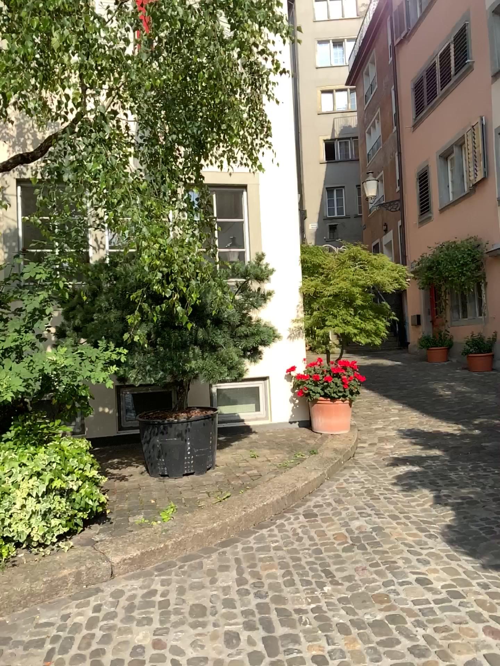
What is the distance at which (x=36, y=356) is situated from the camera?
12.1ft

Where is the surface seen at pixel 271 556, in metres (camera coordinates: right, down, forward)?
(0.12, 1.36, 3.34)

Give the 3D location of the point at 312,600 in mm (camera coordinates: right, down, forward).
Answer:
(308, 1352, 2783)

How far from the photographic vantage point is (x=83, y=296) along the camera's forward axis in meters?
4.43

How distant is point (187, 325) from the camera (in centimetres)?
453

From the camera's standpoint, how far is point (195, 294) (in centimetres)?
383

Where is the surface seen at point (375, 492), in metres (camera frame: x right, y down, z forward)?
(1.00, 1.29, 4.47)

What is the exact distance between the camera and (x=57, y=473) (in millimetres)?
3467

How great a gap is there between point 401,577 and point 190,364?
7.53ft

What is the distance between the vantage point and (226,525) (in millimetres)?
3770

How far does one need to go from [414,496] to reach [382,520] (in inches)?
23.5

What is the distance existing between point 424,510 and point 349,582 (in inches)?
51.4

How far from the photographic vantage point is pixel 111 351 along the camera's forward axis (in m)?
4.18

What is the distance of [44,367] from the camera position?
367 cm

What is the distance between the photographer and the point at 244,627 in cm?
258
